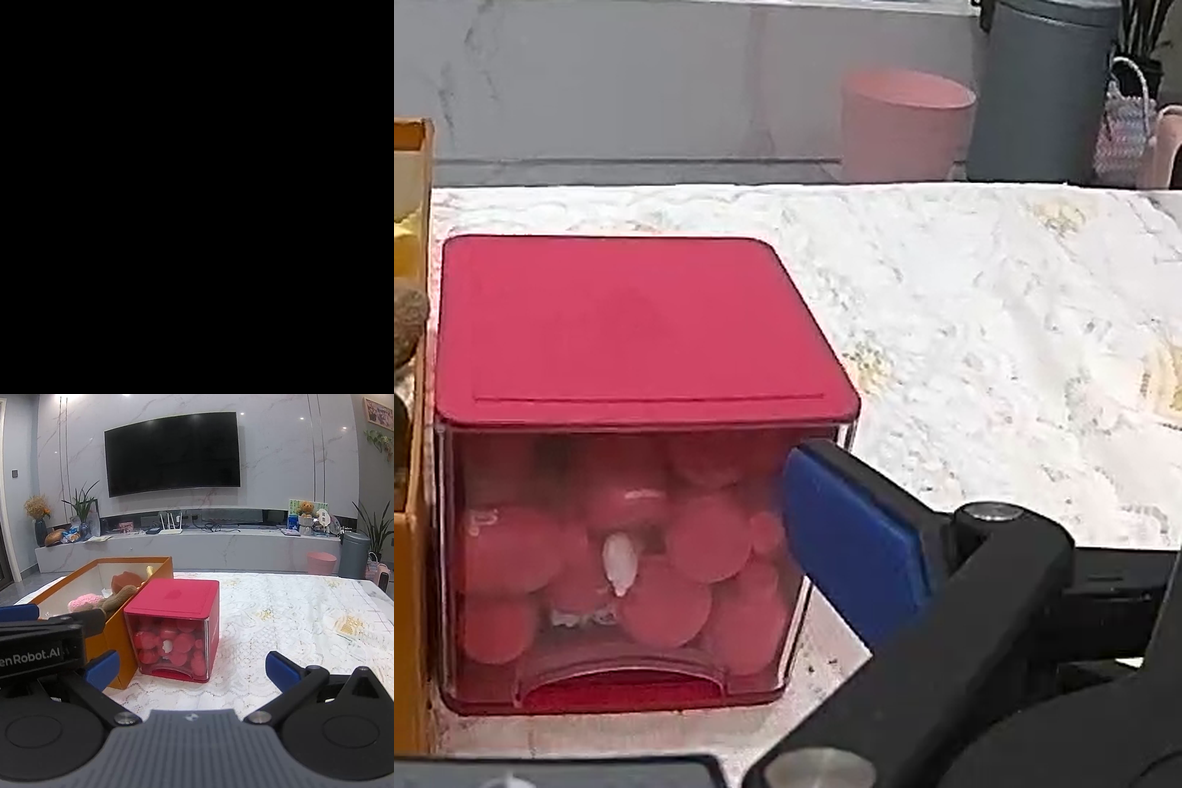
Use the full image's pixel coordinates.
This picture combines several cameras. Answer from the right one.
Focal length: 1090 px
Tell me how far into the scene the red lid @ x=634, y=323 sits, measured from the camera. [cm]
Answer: The red lid @ x=634, y=323 sits about 32.0cm away.
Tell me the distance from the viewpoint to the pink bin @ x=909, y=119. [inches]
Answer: It's 63.7in away.
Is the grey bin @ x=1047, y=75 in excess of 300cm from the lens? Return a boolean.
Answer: False
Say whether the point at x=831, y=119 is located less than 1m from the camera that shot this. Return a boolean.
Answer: False
